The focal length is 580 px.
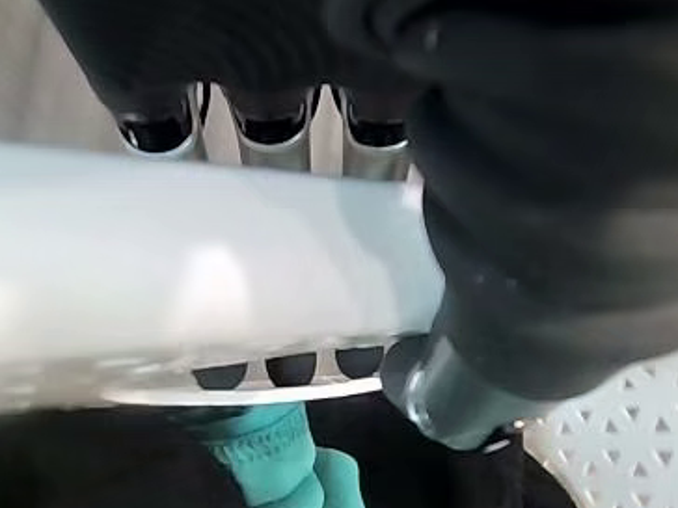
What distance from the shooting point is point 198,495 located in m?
0.106

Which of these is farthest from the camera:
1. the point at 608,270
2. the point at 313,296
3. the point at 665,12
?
the point at 313,296

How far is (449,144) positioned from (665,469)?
171 millimetres

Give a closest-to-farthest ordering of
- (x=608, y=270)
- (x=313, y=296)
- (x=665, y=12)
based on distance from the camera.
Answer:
(x=665, y=12)
(x=608, y=270)
(x=313, y=296)

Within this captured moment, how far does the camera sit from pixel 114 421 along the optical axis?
11.3 cm

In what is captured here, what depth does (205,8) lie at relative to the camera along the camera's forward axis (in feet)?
0.234

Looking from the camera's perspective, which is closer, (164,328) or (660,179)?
(660,179)

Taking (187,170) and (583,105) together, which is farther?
(187,170)

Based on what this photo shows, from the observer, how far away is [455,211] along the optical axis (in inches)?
2.87

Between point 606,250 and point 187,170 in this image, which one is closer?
point 606,250

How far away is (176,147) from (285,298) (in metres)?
0.041

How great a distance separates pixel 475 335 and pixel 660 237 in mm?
32

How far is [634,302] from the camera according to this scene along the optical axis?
0.069 m

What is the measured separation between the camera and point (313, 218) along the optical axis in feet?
0.304

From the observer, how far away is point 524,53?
52 millimetres

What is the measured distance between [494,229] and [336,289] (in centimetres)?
3.4

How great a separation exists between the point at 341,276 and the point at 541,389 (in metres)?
0.037

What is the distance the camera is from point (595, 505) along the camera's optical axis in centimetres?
20.0

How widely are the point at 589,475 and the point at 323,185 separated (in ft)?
0.564

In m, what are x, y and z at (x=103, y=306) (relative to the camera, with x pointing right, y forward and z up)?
(-0.032, 0.080, -0.007)

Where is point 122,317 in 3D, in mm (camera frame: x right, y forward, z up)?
(-31, 82, -9)

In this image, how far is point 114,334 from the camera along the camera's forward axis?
8.4 centimetres

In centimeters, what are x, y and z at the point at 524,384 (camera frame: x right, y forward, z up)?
(2.9, 8.9, -2.1)
